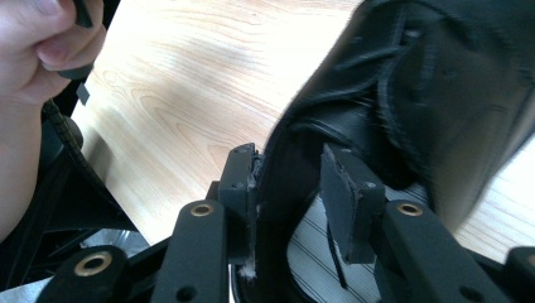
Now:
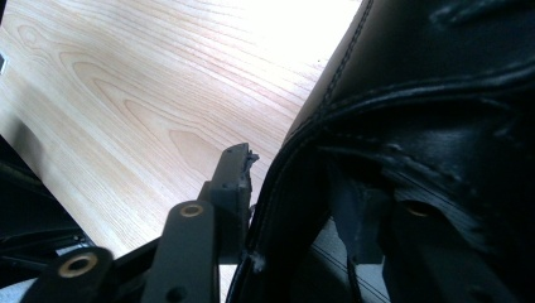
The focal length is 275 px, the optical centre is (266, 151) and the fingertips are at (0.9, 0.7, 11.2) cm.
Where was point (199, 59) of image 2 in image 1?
[235, 94]
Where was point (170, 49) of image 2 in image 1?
[214, 87]
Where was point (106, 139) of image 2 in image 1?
[160, 152]
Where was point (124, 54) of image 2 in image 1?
[179, 90]
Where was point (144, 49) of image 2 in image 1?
[195, 87]
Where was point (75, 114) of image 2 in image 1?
[138, 134]
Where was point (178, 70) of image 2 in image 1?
[219, 101]
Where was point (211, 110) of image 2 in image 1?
[240, 130]
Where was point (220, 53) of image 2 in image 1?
[249, 90]
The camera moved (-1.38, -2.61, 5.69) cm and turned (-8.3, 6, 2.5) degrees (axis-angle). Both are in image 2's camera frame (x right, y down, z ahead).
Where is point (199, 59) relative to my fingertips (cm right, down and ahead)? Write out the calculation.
Same point in image 1: (235, 94)
Lens distortion: small
Corrected for the turn = (235, 94) rotated by (8.3, -6, -2.5) degrees = (200, 52)
Parallax in y = 52 - 59 = -7 px, too small to triangulate
Depth by eye ≈ 19.4 cm
Right of the camera = (x - centre x) * depth / focal length = (199 - 266) * 19.4 / 275 = -4.7 cm
Down from the camera = (y - centre y) * depth / focal length = (59 - 151) * 19.4 / 275 = -6.5 cm
Offset = (right, down, depth) - fingertips = (-4.7, -6.5, 19.4) - (0.9, 0.7, 11.2) = (-5.6, -7.2, 8.2) cm
Is that point where the fingertips would close? no
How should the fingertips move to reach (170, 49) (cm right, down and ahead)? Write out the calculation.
Same point in image 1: (214, 87)
Lens distortion: small
Corrected for the turn = (214, 87) rotated by (8.3, -6, -2.5) degrees = (176, 44)
Parallax in x = 176 - 170 = 6 px, too small to triangulate
Depth by eye ≈ 20.8 cm
Right of the camera = (x - centre x) * depth / focal length = (170 - 266) * 20.8 / 275 = -7.3 cm
Down from the camera = (y - centre y) * depth / focal length = (49 - 151) * 20.8 / 275 = -7.7 cm
Offset = (right, down, depth) - fingertips = (-7.3, -7.7, 20.8) - (0.9, 0.7, 11.2) = (-8.2, -8.4, 9.6) cm
Is that point where the fingertips would close? no
